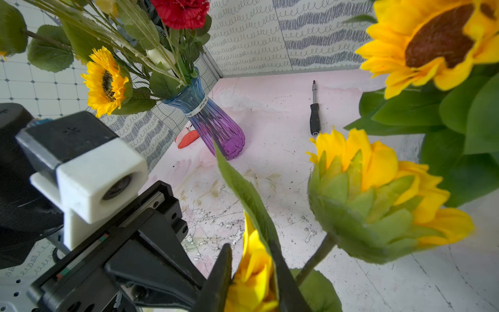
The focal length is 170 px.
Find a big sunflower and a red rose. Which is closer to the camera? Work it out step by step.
Big sunflower: at (434, 37), depth: about 9.9 cm
Red rose: at (182, 14), depth: about 21.5 cm
Comparison: 9.9 < 21.5
Closer to the camera: big sunflower
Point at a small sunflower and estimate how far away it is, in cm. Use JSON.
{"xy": [115, 91], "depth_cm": 24.6}
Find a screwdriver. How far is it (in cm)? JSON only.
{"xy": [314, 115], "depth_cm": 41.2}
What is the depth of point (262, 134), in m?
0.488
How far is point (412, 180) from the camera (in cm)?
9.2
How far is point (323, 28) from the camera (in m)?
0.455
